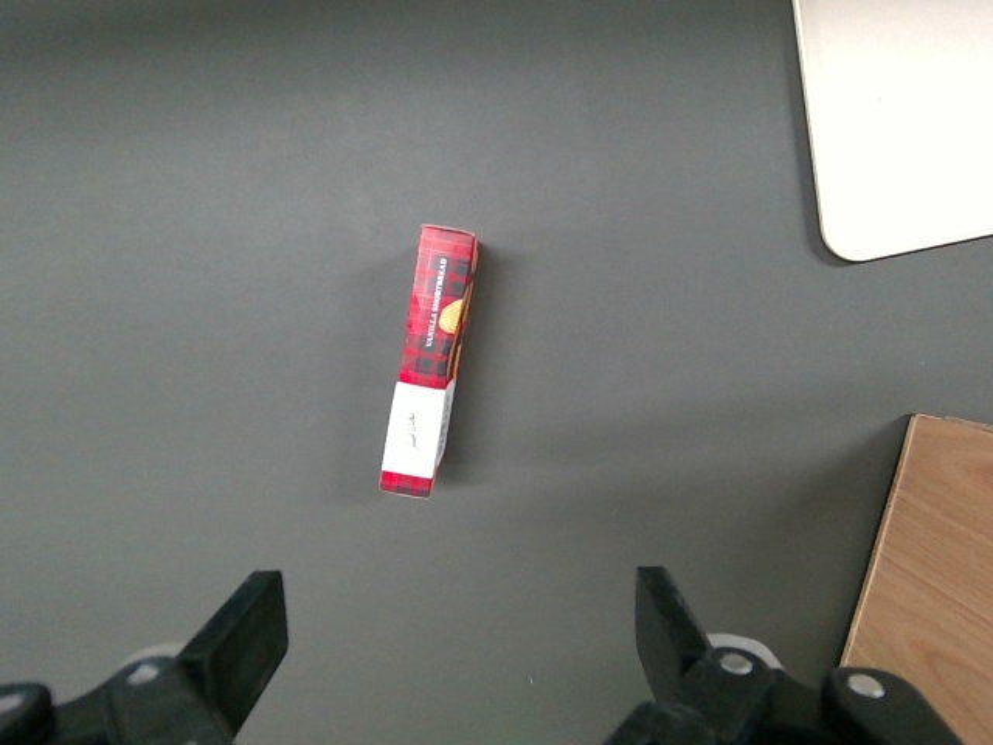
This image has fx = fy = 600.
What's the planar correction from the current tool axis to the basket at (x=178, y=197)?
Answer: No basket in view
